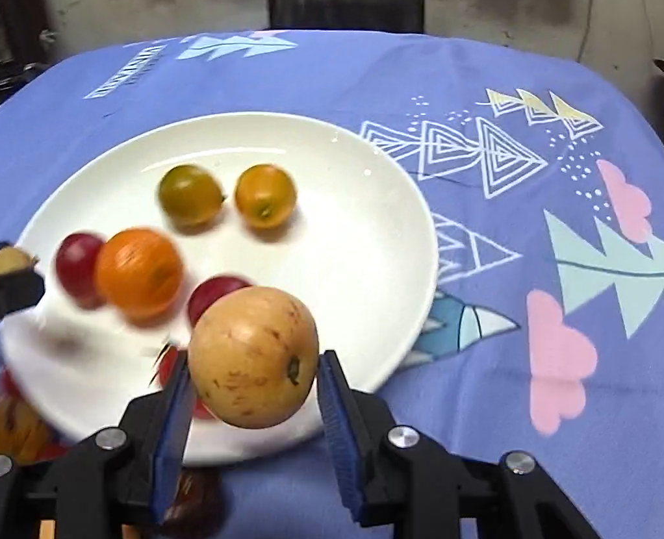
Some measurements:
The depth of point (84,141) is 13.2 in.
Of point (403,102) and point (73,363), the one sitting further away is point (403,102).
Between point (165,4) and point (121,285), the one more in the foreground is point (121,285).
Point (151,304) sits 7.2 in from the camera.
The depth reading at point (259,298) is 4.2 in.
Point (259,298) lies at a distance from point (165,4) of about 57.9 in.
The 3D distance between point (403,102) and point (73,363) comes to 13.9 in.
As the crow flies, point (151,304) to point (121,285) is 0.7 in.
